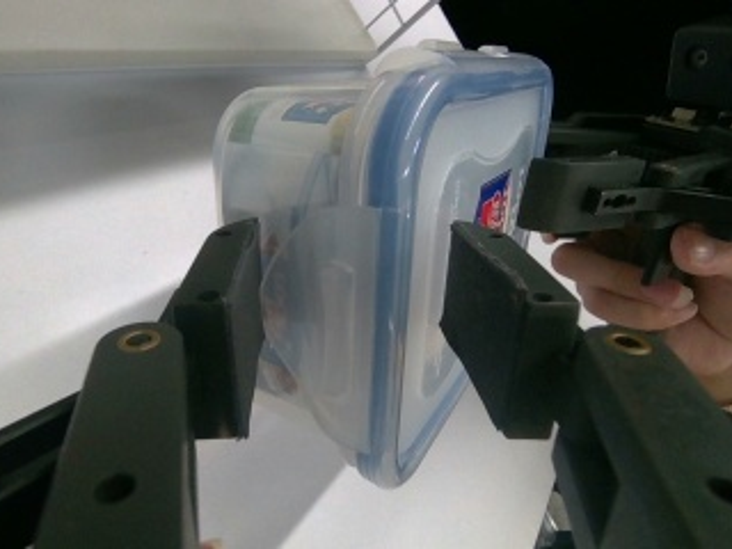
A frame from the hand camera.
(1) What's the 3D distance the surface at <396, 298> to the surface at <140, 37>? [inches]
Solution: 6.4 inches.
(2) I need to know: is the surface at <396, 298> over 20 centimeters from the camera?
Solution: No.
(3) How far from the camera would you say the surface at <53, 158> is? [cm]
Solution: 15.9 centimeters.
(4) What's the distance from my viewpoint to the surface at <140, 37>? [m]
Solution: 0.189 meters.
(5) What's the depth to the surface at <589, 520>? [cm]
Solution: 7.0 centimeters.
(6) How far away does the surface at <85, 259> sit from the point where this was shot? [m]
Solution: 0.154 meters.
